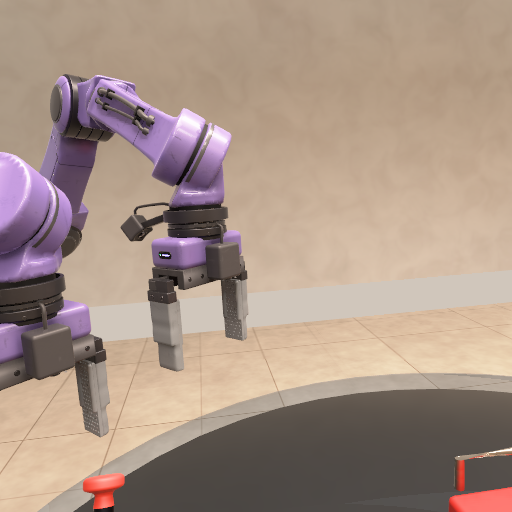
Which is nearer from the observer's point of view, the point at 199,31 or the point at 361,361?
the point at 361,361

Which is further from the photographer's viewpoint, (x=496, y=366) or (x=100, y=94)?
(x=496, y=366)

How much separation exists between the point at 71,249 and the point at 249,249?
13.470 feet

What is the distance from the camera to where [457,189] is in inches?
204.18

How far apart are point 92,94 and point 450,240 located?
17.498 ft

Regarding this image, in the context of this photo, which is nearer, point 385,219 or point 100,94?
point 100,94

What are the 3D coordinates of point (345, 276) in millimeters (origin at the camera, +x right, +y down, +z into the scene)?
(1054, 241, 5166)

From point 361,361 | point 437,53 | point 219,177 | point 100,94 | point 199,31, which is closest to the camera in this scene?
point 219,177

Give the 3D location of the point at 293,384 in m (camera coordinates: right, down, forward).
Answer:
(0.228, 0.782, 2.669)

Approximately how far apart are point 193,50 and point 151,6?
1.911 ft

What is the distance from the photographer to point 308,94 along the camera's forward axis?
189.10 inches

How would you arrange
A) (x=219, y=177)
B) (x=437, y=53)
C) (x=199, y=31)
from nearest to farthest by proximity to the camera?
(x=219, y=177) < (x=199, y=31) < (x=437, y=53)

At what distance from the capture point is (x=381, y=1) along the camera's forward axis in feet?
15.610

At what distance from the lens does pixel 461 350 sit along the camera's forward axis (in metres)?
3.035

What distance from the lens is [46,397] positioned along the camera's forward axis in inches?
105.97

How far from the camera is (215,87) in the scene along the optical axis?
15.315ft

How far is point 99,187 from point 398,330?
331.0cm

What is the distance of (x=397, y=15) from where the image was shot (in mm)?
4801

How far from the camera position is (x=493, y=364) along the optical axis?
278.3 cm

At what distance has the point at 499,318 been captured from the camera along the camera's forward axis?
3.654m

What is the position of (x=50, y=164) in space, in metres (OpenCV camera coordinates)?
(-0.352, -0.157, 0.752)

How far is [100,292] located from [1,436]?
2.639 meters

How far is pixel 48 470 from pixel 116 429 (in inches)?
14.86
